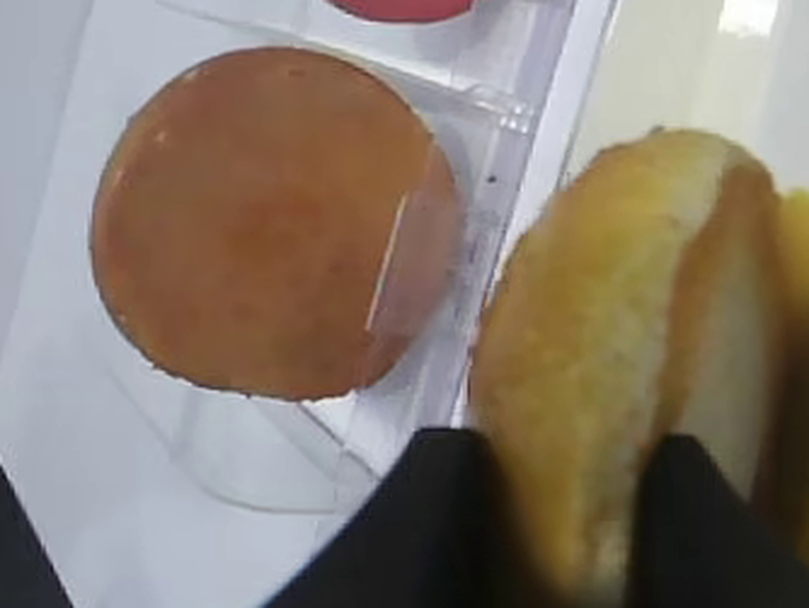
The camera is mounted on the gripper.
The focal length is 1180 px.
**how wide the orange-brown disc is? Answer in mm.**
89 mm

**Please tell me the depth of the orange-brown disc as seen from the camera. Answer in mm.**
294 mm

